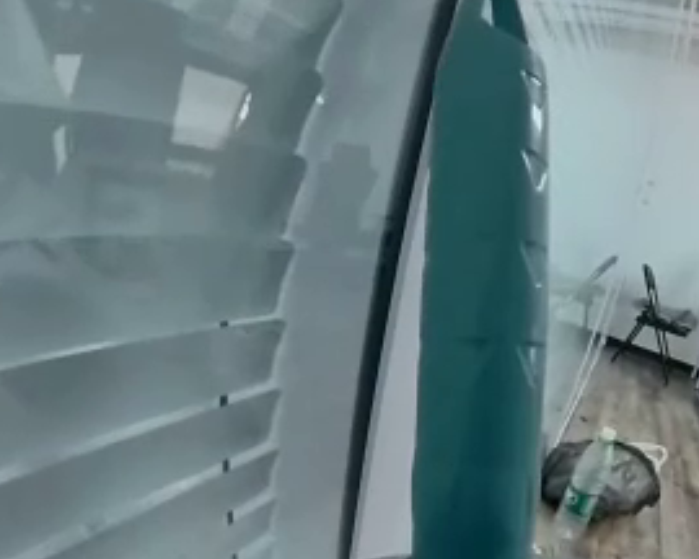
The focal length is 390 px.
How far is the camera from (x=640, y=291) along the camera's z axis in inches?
102.23

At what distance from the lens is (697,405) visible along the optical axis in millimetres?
1818

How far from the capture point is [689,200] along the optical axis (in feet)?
8.122

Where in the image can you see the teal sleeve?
(480, 327)

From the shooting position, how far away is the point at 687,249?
8.170ft

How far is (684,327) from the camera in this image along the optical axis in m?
2.126

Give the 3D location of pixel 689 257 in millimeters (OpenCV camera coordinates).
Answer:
(2729, -319, 2476)

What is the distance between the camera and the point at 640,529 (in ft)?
2.536

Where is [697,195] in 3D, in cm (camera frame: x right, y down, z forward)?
(274.6, -85.2, 243.8)

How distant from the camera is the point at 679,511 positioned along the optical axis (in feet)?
2.735

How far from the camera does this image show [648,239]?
2.666 m

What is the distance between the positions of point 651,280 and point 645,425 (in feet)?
4.827
